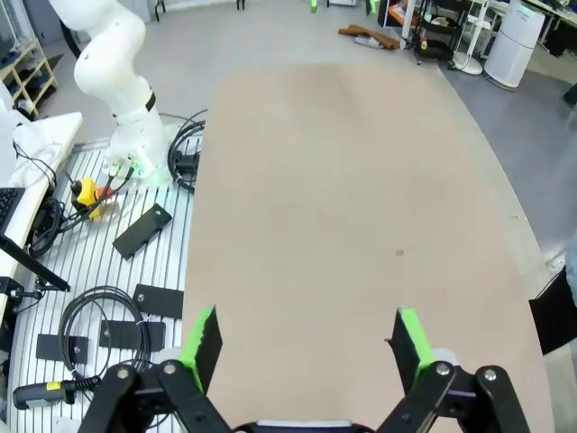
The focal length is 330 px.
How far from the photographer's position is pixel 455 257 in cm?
51.1

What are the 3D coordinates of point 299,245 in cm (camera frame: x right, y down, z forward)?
(1.7, 3.5, 52.7)

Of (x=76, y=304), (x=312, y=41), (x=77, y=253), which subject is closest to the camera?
(x=76, y=304)

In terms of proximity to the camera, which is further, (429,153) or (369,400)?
(429,153)

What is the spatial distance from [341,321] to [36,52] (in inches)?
147.78

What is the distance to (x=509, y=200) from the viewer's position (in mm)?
1674

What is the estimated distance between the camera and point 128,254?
67.1cm

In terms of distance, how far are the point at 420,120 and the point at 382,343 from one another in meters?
0.529

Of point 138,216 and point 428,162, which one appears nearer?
point 428,162

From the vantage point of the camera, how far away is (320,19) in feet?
9.645

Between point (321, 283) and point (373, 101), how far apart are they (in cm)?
48.9

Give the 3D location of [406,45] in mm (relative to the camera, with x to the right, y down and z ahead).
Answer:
(1119, -1713, 2611)

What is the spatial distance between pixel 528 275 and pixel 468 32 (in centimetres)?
240.2

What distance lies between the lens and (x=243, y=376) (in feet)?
1.373

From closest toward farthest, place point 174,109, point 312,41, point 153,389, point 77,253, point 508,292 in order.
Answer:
point 153,389 < point 508,292 < point 77,253 < point 174,109 < point 312,41

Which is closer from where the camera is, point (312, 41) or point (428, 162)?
point (428, 162)

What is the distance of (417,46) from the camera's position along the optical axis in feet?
7.948

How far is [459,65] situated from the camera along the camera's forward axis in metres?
2.446

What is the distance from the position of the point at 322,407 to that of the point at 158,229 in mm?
533

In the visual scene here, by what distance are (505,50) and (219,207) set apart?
295.9 centimetres

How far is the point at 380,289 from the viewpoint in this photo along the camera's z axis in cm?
48.6

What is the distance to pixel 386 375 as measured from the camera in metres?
0.415

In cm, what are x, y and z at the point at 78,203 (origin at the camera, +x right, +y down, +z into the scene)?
(-52.2, -5.3, 68.1)
